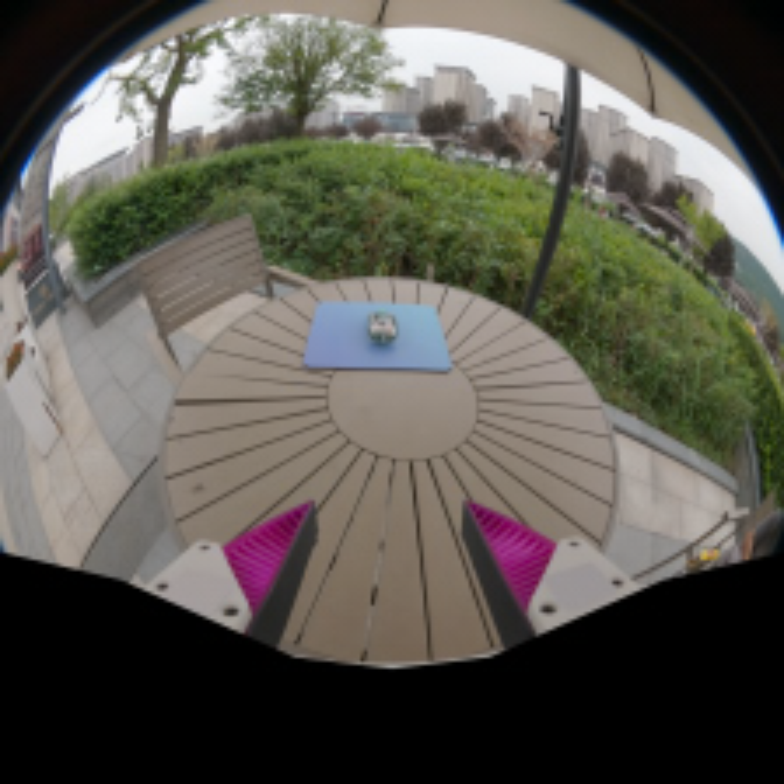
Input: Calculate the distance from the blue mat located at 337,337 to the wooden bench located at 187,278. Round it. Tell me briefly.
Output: Estimated: 70 centimetres.
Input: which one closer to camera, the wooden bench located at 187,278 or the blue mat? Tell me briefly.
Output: the blue mat
